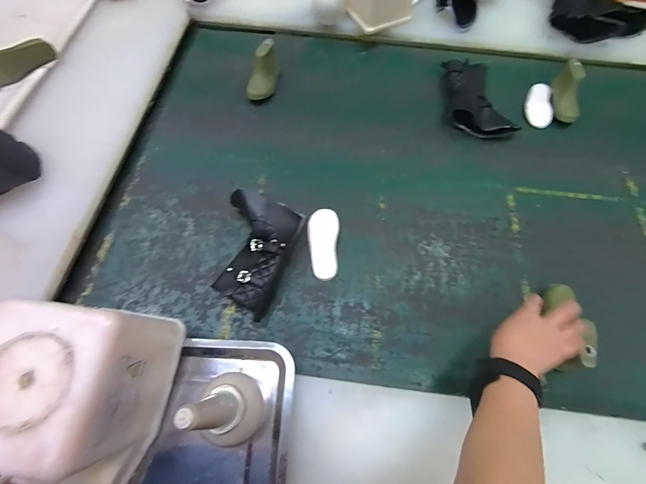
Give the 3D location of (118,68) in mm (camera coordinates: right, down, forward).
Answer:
(-510, -434, 756)

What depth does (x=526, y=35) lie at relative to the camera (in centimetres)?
81.6

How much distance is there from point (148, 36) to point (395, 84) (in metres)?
0.661

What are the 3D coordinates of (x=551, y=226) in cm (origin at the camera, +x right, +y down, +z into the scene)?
(46.5, -3.1, 61.5)

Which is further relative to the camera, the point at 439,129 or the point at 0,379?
the point at 439,129

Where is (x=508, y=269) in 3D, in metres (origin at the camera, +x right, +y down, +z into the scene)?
(0.356, 0.053, 0.581)

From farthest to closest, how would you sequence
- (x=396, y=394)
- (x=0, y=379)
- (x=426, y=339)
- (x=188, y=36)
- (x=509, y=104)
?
(x=188, y=36) → (x=509, y=104) → (x=426, y=339) → (x=396, y=394) → (x=0, y=379)

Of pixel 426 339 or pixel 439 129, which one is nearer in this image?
pixel 426 339

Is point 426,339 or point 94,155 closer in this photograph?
point 426,339

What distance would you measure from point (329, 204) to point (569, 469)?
553 mm

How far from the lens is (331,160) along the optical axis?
0.676 m

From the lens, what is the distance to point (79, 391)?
0.284 m

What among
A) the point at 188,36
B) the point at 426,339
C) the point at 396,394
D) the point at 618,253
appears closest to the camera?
the point at 396,394

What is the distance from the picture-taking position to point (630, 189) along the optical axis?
665 millimetres

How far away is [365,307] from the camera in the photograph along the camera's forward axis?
54.1 cm

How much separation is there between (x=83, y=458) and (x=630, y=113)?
123.1cm

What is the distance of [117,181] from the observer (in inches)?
25.01

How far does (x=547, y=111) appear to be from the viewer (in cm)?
74.3

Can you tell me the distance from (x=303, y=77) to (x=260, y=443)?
2.568 ft

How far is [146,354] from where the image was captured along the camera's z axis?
36.9 cm

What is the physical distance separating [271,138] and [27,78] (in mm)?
567

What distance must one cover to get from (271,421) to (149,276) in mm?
337

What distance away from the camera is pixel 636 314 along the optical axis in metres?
0.551
